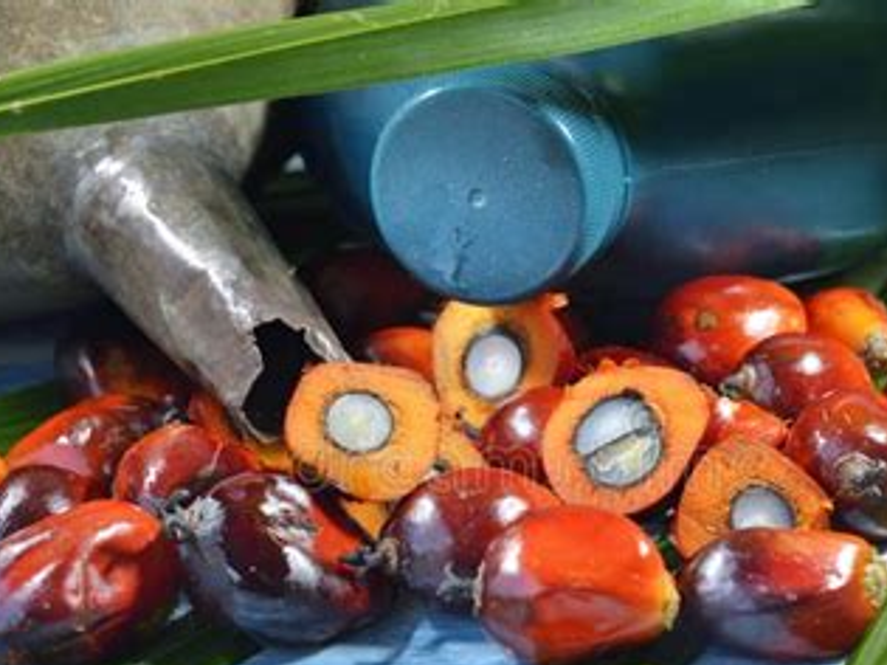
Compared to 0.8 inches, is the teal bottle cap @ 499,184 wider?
Yes
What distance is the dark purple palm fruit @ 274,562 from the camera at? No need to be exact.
I'd estimate 22 inches.
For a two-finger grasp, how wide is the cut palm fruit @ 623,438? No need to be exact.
That'd be about 1 inch.
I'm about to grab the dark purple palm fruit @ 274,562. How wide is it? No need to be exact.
It's about 1 inch across.
